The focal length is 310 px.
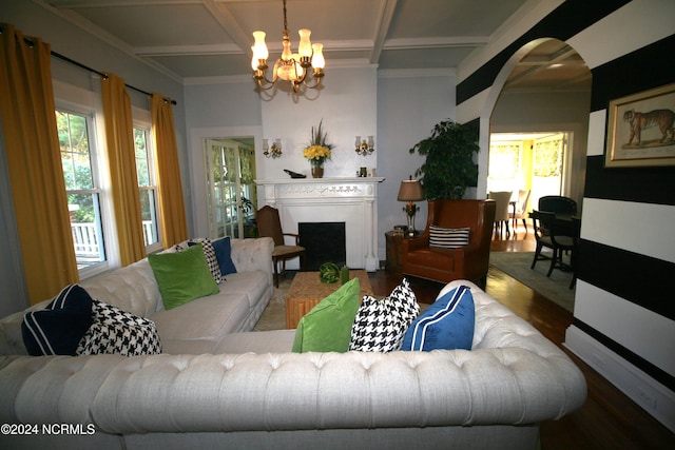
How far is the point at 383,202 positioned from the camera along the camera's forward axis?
4812 millimetres

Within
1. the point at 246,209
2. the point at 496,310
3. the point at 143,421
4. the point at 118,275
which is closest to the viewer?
the point at 143,421

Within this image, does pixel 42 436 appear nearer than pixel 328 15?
Yes

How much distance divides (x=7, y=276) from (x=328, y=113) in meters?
3.63

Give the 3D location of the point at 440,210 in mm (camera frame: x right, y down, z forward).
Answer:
(1327, -191, 4023)

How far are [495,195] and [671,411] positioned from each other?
17.3 ft

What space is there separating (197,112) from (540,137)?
25.2ft

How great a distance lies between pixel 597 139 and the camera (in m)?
2.09

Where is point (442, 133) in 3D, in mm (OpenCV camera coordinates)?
(1411, -1234, 4191)

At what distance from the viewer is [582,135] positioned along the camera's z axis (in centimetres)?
566

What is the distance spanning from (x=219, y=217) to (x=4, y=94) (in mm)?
3033

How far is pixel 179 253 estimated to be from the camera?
2332 millimetres

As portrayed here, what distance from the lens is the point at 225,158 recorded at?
518cm

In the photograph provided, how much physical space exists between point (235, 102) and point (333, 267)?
3256mm

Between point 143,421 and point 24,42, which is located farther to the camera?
point 24,42

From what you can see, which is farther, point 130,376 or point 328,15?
point 328,15

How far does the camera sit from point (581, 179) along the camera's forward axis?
18.4 ft

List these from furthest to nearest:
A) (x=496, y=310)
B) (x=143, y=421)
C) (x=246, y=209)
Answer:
1. (x=246, y=209)
2. (x=496, y=310)
3. (x=143, y=421)

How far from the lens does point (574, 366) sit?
0.92 metres

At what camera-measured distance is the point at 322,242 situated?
4.49m

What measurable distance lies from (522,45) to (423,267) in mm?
2363

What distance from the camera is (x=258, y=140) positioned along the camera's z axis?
4680 millimetres

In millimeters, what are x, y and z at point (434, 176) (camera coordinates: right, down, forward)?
(1287, -647, 4156)
